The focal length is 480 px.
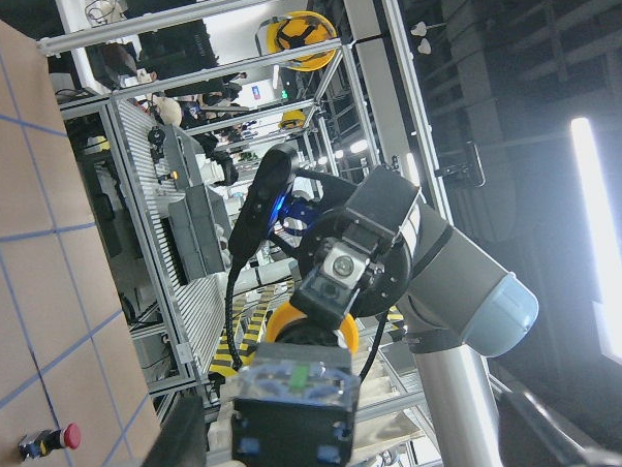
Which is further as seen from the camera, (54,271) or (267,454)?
(54,271)

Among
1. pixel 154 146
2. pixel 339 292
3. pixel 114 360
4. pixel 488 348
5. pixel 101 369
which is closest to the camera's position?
pixel 339 292

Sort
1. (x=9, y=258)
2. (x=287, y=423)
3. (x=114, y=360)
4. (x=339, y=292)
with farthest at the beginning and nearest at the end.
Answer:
1. (x=114, y=360)
2. (x=9, y=258)
3. (x=339, y=292)
4. (x=287, y=423)

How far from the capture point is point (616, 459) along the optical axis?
101mm

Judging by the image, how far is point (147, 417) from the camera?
114.8 cm

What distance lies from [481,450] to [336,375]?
1.171 feet

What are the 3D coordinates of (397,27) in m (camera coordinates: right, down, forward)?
(0.252, -0.603, 1.402)

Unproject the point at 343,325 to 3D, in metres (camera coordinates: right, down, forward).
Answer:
(0.020, 0.057, 0.298)

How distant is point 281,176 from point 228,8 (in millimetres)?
1020

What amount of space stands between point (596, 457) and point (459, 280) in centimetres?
34.0

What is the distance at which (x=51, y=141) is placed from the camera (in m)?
1.069

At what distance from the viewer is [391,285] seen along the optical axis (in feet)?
1.087

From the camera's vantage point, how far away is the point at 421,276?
0.441m

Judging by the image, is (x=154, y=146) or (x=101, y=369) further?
(x=154, y=146)

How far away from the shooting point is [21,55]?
1.038 metres

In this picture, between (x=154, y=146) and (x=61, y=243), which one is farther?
(x=154, y=146)

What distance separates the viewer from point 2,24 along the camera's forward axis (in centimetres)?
99.6

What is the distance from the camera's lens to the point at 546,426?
0.387 ft

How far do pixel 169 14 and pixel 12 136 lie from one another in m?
0.496

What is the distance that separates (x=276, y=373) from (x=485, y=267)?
0.863 ft

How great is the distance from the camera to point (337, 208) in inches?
12.24

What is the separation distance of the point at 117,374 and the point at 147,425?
16.5 centimetres

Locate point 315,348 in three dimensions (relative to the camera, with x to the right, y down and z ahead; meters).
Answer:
(0.003, 0.063, 0.265)
